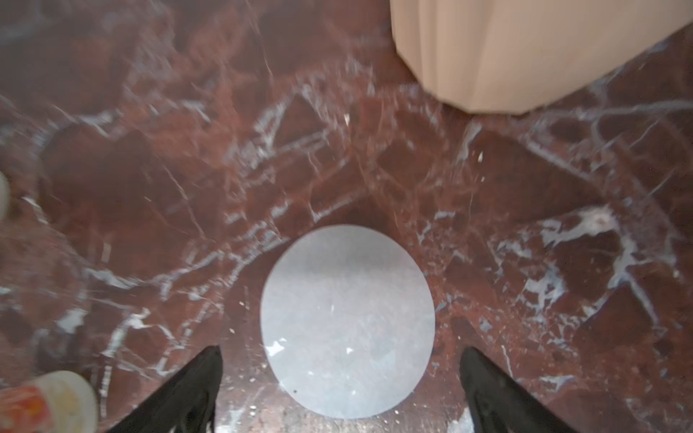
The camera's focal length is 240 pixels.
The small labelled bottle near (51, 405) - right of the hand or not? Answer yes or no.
no

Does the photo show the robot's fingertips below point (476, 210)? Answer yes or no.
Yes.

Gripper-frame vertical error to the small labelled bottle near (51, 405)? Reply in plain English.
In the gripper's frame, the vertical correction needed to align with the small labelled bottle near (51, 405) is 8.1 centimetres down.

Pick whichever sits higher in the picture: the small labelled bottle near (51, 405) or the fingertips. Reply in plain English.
In the picture, the fingertips appear higher than the small labelled bottle near (51, 405).

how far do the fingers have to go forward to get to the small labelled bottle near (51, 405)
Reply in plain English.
The small labelled bottle near (51, 405) lies ahead of the gripper tips, along the gripper axis, by 2.5 centimetres.

